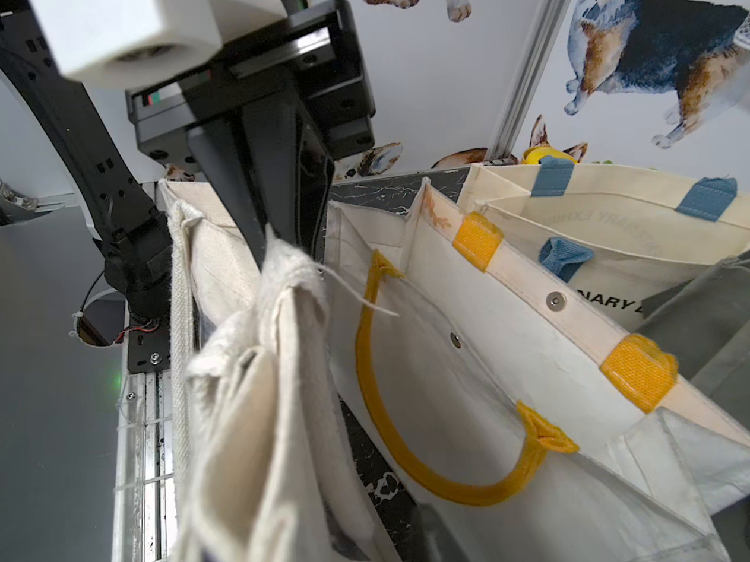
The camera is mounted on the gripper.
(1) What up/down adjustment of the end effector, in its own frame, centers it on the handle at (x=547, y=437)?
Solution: down: 81 mm
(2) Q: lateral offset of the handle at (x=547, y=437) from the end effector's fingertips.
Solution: right: 120 mm
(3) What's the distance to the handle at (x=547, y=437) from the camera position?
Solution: 228 mm
